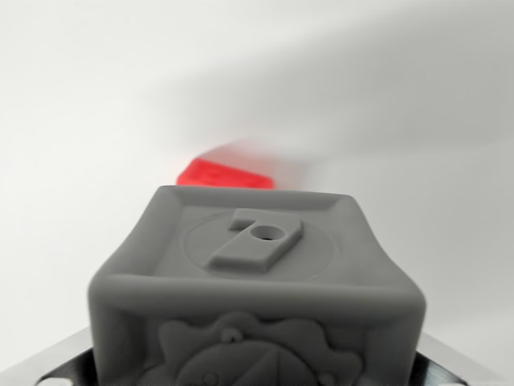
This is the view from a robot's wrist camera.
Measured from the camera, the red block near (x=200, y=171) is 24.0 cm away.
